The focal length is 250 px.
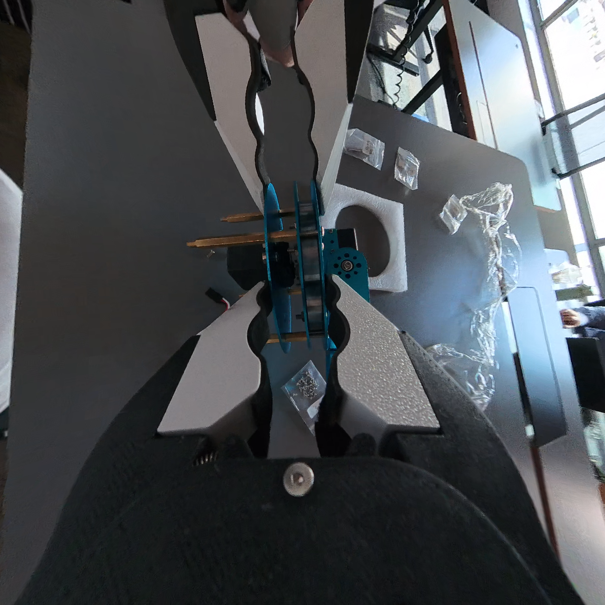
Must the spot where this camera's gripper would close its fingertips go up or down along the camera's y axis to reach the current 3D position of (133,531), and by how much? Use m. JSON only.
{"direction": "down", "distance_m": 0.052}

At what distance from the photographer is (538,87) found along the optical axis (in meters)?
2.60

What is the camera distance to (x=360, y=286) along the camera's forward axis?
0.511 feet

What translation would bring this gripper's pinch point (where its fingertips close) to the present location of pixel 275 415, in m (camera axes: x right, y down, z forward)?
(-0.024, 0.119, 0.084)

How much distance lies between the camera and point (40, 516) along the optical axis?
0.17 metres

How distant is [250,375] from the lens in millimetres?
77

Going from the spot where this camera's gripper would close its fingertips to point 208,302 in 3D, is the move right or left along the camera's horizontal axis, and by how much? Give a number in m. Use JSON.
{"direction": "left", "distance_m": 0.083}

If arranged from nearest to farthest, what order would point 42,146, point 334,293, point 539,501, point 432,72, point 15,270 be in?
1. point 334,293
2. point 42,146
3. point 15,270
4. point 539,501
5. point 432,72

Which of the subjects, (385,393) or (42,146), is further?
(42,146)

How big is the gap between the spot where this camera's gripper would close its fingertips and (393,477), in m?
0.12

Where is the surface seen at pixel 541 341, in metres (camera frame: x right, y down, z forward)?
(0.420, 0.069, 0.447)

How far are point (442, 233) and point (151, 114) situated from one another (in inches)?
15.11

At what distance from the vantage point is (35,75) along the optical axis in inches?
7.89

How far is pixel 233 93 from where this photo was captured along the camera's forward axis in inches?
5.35

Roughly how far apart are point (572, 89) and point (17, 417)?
4.42 metres

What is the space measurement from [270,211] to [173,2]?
0.10 m

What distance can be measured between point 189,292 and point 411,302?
0.27 metres

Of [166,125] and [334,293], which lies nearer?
[334,293]

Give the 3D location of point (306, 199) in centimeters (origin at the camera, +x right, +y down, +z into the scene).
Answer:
(0.4, -11.7, 28.7)

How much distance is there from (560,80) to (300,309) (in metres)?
4.31

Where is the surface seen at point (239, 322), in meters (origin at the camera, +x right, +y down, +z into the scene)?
(-0.025, 0.008, 0.099)

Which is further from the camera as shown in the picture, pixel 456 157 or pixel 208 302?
pixel 456 157

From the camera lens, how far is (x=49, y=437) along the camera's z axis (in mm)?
173

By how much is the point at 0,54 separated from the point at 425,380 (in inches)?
76.91

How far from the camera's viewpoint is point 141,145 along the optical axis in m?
0.23

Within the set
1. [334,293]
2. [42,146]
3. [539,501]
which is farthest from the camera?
[539,501]

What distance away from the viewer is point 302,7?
0.14m
